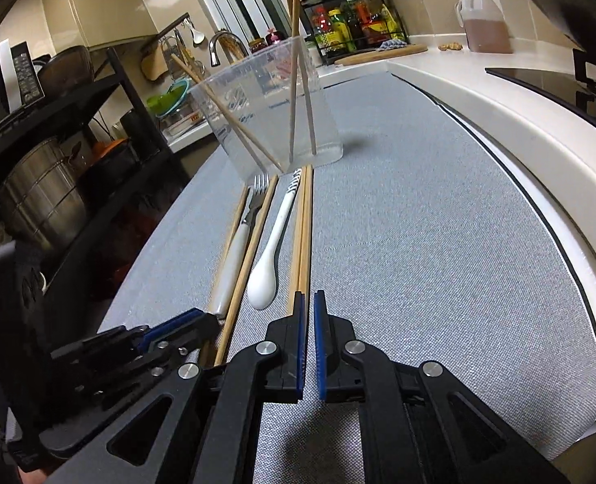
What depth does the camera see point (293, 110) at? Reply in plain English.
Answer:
The z-distance from the camera to point (293, 110) is 9.8 in.
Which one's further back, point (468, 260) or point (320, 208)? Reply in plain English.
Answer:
Between point (468, 260) and point (320, 208), the one lying at greater depth is point (320, 208).
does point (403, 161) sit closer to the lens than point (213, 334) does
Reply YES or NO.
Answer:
NO
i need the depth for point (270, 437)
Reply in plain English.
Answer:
In this image, the depth of point (270, 437) is roughly 3.9 in.
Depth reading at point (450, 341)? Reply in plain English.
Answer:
The estimated depth of point (450, 341) from the camera is 4.0 in.
